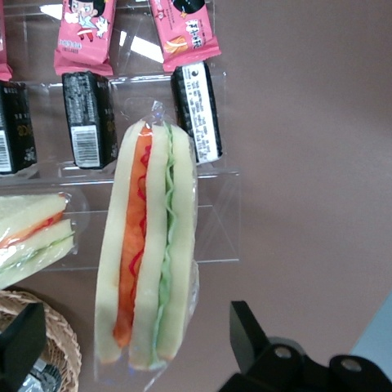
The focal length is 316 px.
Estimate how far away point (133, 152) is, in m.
0.21
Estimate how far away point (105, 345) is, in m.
0.16
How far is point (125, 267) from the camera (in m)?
0.18
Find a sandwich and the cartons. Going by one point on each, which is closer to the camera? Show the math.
Sandwich: pixel (147, 245), depth: about 18.2 cm
Cartons: pixel (87, 118), depth: about 23.7 cm
Comparison: 18.2 < 23.7
Answer: sandwich
